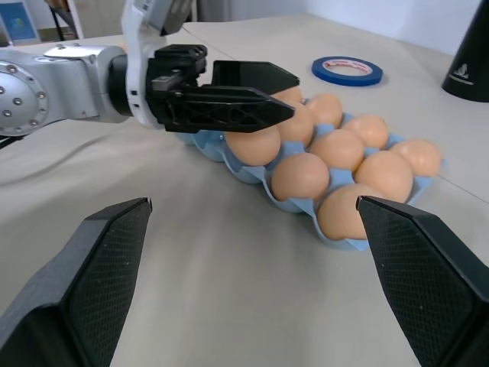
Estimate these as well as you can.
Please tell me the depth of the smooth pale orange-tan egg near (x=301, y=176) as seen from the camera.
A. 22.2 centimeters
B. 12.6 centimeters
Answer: A. 22.2 centimeters
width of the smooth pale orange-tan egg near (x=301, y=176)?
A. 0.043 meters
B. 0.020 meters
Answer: A. 0.043 meters
